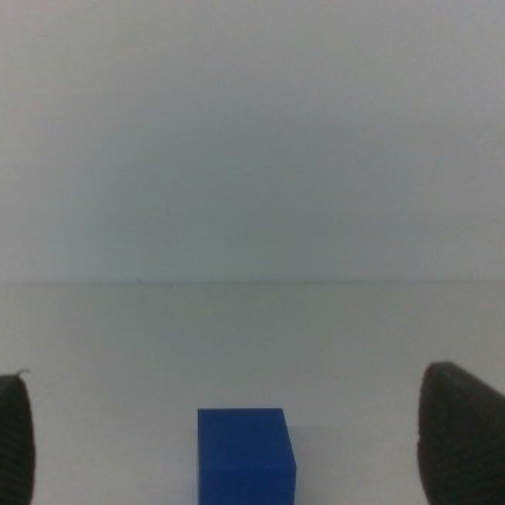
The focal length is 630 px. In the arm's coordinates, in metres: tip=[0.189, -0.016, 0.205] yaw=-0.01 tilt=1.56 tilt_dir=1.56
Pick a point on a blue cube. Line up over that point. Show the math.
Blue cube: at (247, 460)
Going straight down, the gripper lands: below the image
Gap right in the image ≈ 0.024 m
Gap up in the image ≈ 0.164 m
Image right, in the arm's axes = (cos(yaw), sin(yaw)) = (cos(-0.01), sin(-0.01)) = (1.000, -0.010)
Image up, in the arm's axes = (-sin(yaw), cos(yaw)) = (0.010, 1.000)
Move = gap right × image right + gap up × image up = 0.024 × (1.000, -0.010) + 0.164 × (0.010, 1.000) = (0.026, 0.164) m
Target = tip + move = (0.189, -0.016) + (0.026, 0.164) = (0.215, 0.148) m
Length of the move = √(0.026² + 0.164²) = 0.166 m
Lined up before moving (within 0.02 m)? 0.166 ≥ 0.02, so no
